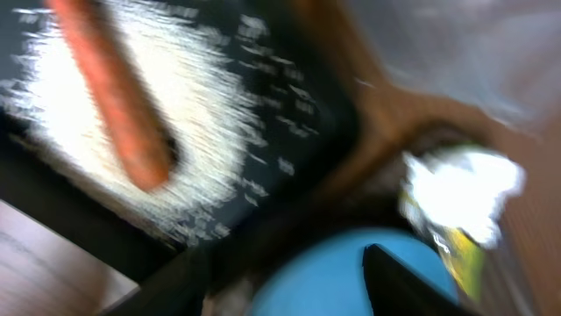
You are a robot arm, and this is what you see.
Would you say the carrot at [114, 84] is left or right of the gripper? left
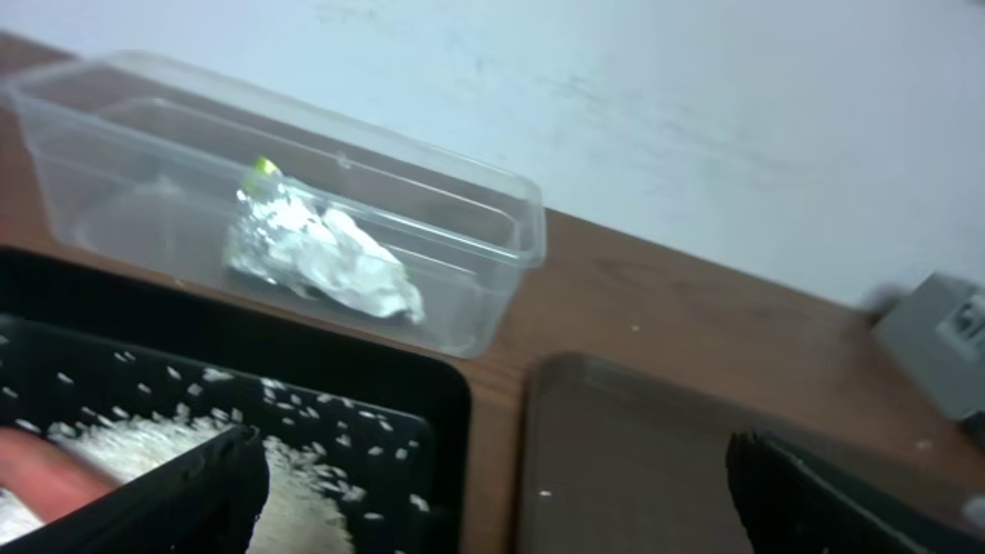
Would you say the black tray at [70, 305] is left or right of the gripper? left
